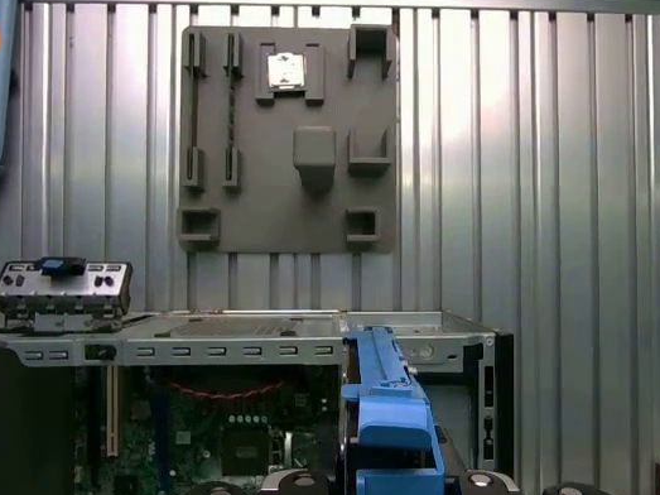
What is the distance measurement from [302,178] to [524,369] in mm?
285

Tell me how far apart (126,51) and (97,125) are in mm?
78

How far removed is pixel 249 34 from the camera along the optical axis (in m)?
0.482

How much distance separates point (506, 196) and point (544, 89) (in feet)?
0.381

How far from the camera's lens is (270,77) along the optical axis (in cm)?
47.2

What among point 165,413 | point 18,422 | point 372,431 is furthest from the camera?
point 165,413

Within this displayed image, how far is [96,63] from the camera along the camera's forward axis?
0.493m

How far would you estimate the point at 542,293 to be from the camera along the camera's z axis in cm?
48.5

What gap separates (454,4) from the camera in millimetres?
494

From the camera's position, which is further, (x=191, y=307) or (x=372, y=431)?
(x=191, y=307)

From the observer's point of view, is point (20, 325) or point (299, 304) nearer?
point (20, 325)

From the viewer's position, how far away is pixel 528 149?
0.490m

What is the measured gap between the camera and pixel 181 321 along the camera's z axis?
0.395 meters

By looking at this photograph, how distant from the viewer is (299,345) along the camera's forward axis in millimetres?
311

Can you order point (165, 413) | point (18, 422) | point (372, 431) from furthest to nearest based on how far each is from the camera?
point (165, 413)
point (18, 422)
point (372, 431)

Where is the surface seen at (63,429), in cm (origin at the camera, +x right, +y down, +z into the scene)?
(-23.7, 16.3, 45.0)

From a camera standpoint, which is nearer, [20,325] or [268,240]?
[20,325]

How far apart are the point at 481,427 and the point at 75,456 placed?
1.220 ft

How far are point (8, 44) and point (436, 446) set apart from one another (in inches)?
20.47

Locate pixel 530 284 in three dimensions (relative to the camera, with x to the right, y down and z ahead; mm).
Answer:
(199, 37, 485)

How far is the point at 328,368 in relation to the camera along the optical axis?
464 millimetres

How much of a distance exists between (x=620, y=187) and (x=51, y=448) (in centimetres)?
57.7

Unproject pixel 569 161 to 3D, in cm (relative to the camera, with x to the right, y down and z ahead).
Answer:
(24.1, -8.7, 49.0)
